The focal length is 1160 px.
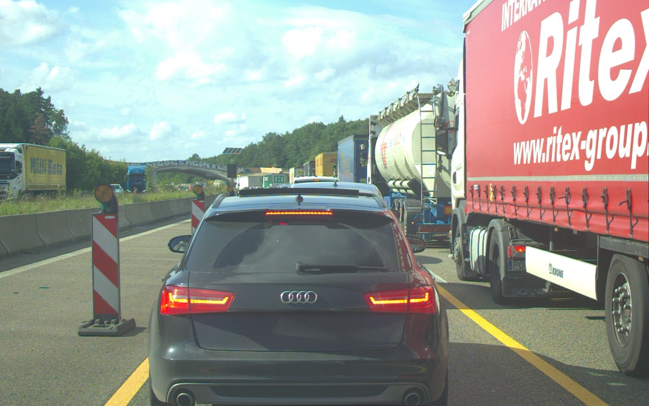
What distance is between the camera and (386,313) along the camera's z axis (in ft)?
21.2

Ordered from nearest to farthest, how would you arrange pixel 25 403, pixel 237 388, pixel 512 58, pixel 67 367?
1. pixel 237 388
2. pixel 25 403
3. pixel 67 367
4. pixel 512 58

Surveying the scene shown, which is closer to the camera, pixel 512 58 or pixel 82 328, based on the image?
pixel 82 328

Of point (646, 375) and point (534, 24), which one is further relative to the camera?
point (534, 24)

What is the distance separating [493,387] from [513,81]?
565 centimetres

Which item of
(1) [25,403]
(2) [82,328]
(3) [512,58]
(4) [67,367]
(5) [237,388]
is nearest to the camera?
(5) [237,388]

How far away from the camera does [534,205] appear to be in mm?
12720

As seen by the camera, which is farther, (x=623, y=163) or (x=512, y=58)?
(x=512, y=58)

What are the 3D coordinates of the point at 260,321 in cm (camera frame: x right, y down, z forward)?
(-34, 68, 644)

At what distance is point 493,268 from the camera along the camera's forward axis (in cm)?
1585

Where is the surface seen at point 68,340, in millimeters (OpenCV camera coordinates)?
(-2488, 1372, 11330)

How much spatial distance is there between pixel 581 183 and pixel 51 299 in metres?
7.67

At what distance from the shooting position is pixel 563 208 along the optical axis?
1125 centimetres

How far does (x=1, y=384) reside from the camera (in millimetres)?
8671

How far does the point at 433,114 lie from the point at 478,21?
9.52 m

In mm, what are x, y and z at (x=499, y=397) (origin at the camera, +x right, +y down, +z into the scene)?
(1297, 1439, 8464)

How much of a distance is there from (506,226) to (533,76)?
2.54 m

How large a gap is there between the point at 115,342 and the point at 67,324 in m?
1.33

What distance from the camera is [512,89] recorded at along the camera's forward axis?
45.8ft

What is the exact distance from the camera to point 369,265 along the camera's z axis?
6631 mm

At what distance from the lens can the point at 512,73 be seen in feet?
45.8

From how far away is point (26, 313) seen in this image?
44.3ft

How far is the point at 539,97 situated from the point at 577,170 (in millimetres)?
1824
